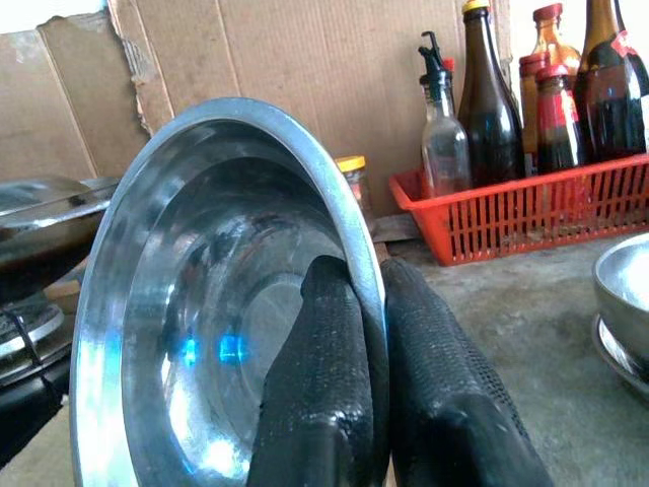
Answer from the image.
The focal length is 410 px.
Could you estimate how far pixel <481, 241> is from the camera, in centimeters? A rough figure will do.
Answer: 44 centimeters
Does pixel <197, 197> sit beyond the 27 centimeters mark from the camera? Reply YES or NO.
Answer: NO
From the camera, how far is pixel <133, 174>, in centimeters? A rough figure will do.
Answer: 15 centimeters
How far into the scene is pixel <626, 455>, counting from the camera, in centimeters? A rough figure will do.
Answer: 19 centimeters
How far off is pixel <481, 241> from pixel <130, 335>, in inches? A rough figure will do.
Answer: 14 inches
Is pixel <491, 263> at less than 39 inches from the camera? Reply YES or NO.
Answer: YES
